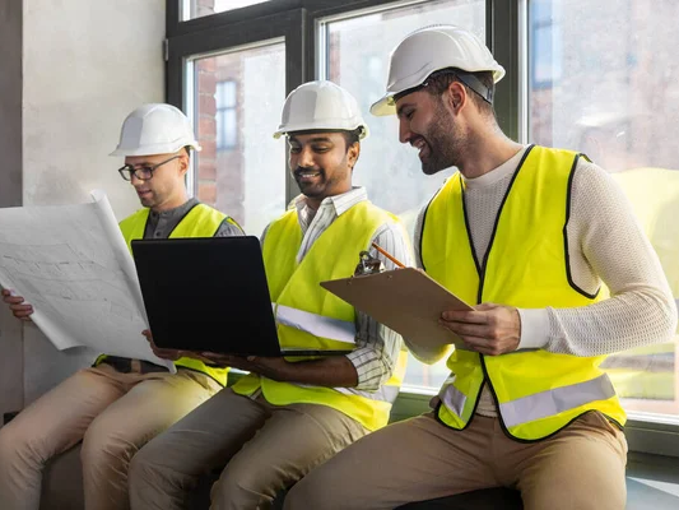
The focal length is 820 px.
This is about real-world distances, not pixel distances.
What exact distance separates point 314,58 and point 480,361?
1622 millimetres

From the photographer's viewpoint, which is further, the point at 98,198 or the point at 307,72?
the point at 307,72

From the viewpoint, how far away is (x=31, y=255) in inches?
92.2

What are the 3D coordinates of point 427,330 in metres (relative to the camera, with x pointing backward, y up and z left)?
(-1.74, -0.16, -0.19)

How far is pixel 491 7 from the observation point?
2560 mm

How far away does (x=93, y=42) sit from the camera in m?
3.31

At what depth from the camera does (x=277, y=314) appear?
7.50 feet

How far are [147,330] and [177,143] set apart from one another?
80cm

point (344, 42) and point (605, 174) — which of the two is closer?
point (605, 174)

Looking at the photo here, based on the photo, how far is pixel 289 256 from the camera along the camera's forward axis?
8.07 ft

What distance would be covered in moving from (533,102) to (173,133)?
3.99ft

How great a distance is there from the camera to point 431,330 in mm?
1732

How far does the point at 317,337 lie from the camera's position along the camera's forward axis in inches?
87.8

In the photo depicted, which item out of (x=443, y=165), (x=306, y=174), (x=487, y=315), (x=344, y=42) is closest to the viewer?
(x=487, y=315)

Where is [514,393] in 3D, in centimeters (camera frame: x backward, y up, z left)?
(-175, -30, -37)

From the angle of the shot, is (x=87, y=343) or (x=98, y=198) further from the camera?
(x=87, y=343)

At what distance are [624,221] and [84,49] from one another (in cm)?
236

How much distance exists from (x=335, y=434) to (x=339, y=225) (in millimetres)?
581

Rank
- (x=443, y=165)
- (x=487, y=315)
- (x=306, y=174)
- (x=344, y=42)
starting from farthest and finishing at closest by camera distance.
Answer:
1. (x=344, y=42)
2. (x=306, y=174)
3. (x=443, y=165)
4. (x=487, y=315)

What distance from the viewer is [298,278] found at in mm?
2286

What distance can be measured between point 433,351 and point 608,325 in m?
0.44

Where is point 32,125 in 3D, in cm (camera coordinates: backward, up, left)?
(-308, 48, 115)

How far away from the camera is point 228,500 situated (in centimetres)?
197
